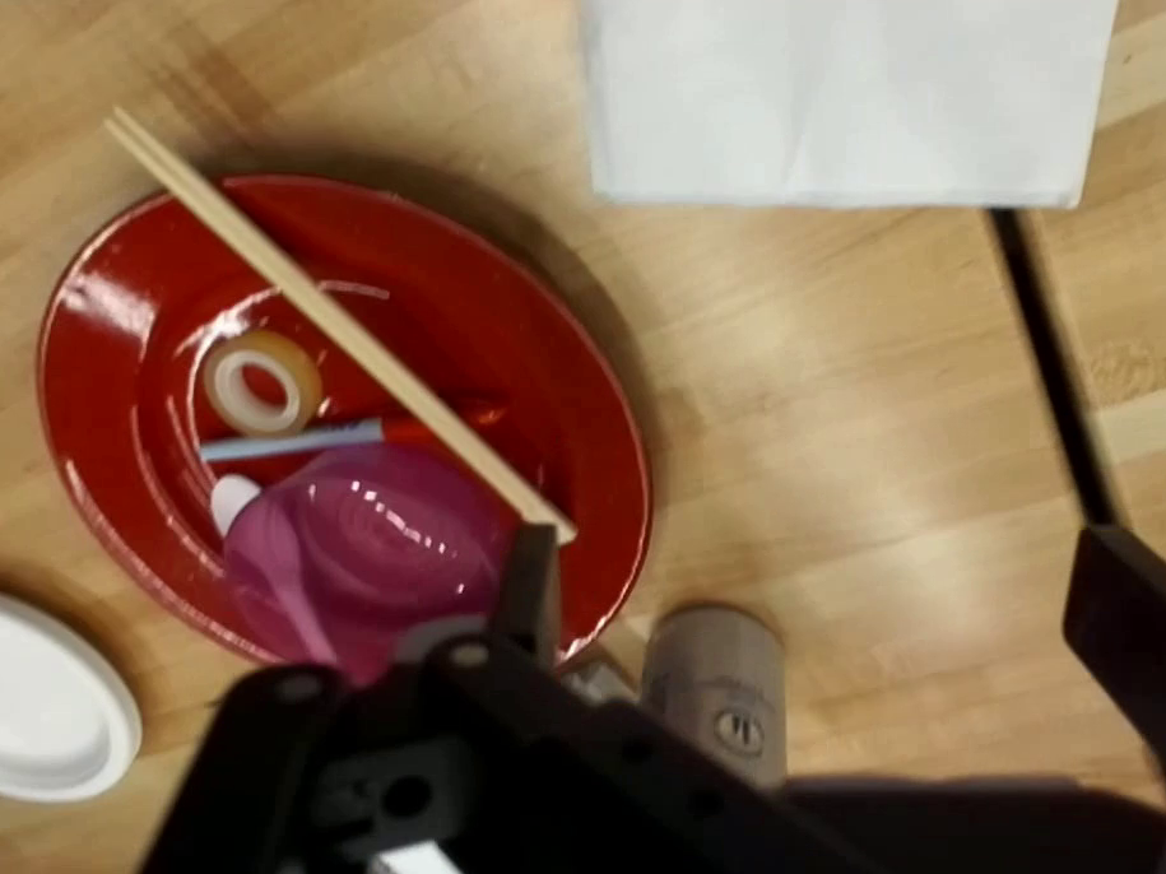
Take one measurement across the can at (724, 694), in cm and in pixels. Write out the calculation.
Actual span ≈ 6.2 cm
Edge pixels: (641, 694), (785, 694)
Span in pixels = 785 − 641 = 144 px
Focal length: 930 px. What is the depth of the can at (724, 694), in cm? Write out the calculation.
Depth = focal length × actual span / span in pixels = 930 × 6.2 / 144 = 40.0 cm
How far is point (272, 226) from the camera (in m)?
0.341
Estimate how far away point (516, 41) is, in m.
0.311
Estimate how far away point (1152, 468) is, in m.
0.366
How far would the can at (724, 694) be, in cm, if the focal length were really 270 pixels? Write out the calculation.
Depth = focal length × actual span / span in pixels = 270 × 6.2 / 144 = 11.6 cm
